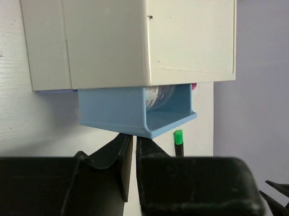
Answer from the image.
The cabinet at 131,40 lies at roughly 3.9 inches from the camera.
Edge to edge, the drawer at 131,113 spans 1.2 inches.
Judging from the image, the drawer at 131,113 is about 4.0 inches long.
